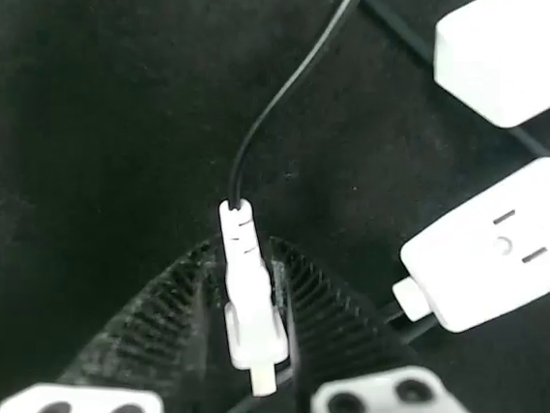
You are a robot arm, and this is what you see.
A straight line from the white two-prong plug near 248,302 to the point at 106,116 would be 75 mm long.
A straight line from the point at 1,29 to the point at 346,139 would be 116 mm long.
A straight line from the point at 344,109 to the point at 323,79 would be 11 mm long.
A straight line from the point at 3,145 to the point at 39,408 would be 101 mm long.
The distance between the lens and the white two-prong plug near 248,302 is 121 mm.
Ranking the point at 39,408 and the point at 346,139 by depth, the farther comes out as the point at 346,139.
The point at 3,145 is at a depth of 144 mm.
